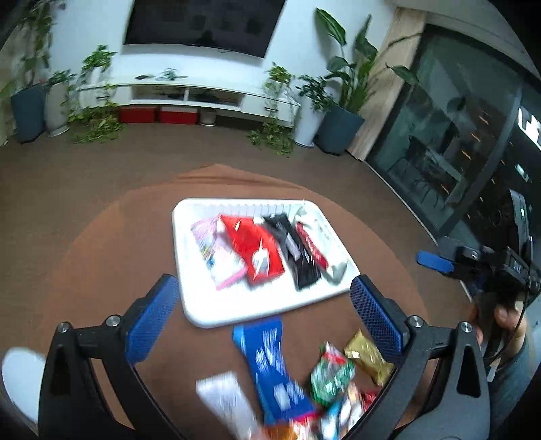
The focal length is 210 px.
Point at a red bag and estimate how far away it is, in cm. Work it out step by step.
Pixel: (252, 242)
Opposite edges: (240, 217), (271, 279)
Span in pixels = √((271 − 240)² + (279 − 217)²) = 69 px
Actual span ≈ 10.5 cm
Depth = focal length × actual span / span in pixels = 210 × 10.5 / 69 = 32.0 cm
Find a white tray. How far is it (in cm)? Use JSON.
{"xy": [209, 307], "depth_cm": 25.2}
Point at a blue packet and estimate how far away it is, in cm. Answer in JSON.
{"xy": [282, 397], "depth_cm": 17.9}
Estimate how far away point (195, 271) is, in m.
0.29
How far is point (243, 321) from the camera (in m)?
0.26
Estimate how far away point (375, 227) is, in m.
1.53
